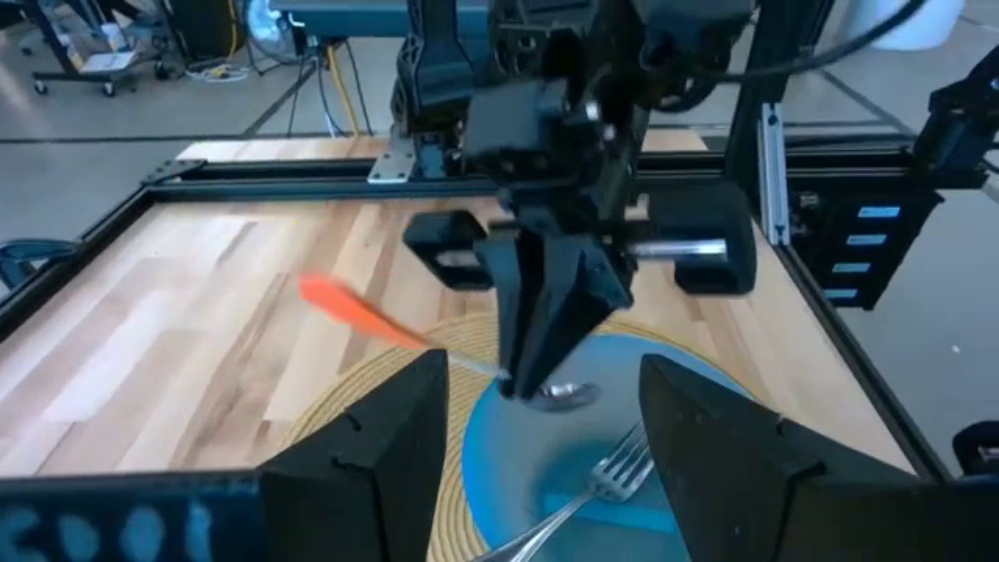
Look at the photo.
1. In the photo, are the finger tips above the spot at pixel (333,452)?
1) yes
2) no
1) yes
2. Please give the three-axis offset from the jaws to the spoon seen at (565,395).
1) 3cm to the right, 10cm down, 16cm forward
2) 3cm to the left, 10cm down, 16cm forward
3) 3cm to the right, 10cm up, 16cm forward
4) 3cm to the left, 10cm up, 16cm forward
1) 3cm to the right, 10cm down, 16cm forward
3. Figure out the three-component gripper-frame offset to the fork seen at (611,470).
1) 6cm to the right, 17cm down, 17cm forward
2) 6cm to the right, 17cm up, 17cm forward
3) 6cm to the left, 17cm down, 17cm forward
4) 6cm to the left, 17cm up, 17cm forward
1) 6cm to the right, 17cm down, 17cm forward
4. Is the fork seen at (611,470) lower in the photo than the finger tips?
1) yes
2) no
1) yes
